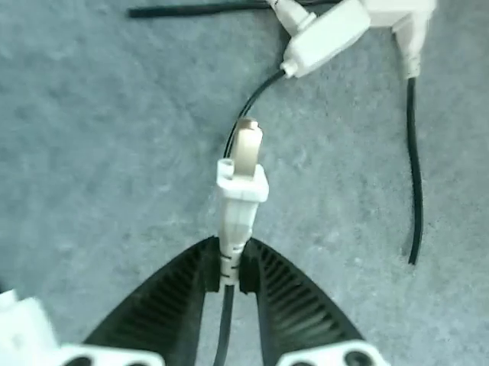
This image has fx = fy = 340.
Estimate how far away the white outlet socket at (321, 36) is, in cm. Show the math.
Real size ≈ 2.4 cm
Opposite edges: (311, 22), (335, 55)
Apparent size = sqrt((335 - 311)^2 + (55 - 22)^2) = 41 px
Distance = focal length * real size / apparent size = 340 * 2.4 / 41 = 19.9 cm
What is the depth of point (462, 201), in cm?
25.8
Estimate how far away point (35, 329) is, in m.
0.19
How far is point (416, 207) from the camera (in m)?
0.25
